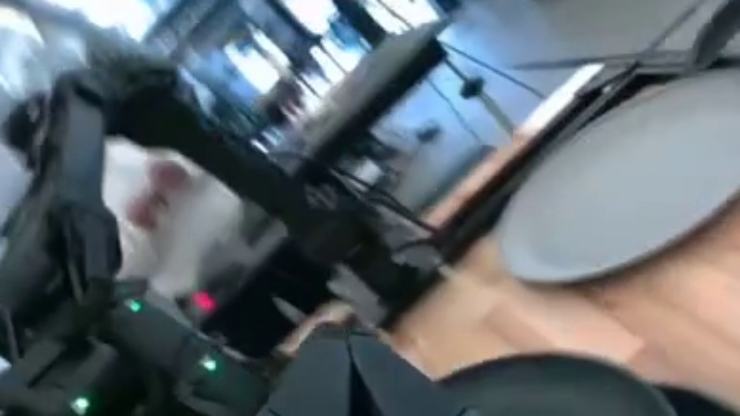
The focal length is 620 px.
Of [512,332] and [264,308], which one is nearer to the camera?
[512,332]

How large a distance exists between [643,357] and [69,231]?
0.403m

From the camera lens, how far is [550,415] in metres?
0.428

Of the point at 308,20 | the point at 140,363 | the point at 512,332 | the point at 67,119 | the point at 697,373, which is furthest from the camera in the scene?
the point at 308,20

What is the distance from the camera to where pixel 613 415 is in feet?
1.301

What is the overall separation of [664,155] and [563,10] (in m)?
4.109

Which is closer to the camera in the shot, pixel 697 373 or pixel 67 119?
pixel 697 373

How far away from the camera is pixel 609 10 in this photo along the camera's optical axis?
383.7 centimetres

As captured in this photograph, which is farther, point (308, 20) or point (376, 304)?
point (308, 20)

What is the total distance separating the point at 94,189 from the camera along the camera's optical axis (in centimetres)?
44.4

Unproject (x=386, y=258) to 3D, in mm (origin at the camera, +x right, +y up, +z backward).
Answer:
(17, -62, -748)

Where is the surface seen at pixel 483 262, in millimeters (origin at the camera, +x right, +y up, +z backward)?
(127, -63, -722)

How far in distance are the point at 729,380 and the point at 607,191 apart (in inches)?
11.10

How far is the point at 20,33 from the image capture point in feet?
11.150

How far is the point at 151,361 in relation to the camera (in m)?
0.362

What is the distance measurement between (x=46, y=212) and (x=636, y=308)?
1.456 feet

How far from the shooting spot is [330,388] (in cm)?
8.0

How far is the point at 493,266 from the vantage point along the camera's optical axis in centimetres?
70.4

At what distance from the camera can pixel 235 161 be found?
0.635 m

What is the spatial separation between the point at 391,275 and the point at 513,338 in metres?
0.210

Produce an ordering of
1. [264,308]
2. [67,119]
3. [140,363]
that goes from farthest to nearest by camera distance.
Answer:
[264,308] → [67,119] → [140,363]

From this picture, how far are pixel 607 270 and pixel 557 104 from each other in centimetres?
42.8

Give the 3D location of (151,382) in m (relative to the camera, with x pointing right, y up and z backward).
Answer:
(-0.134, -0.107, -0.359)
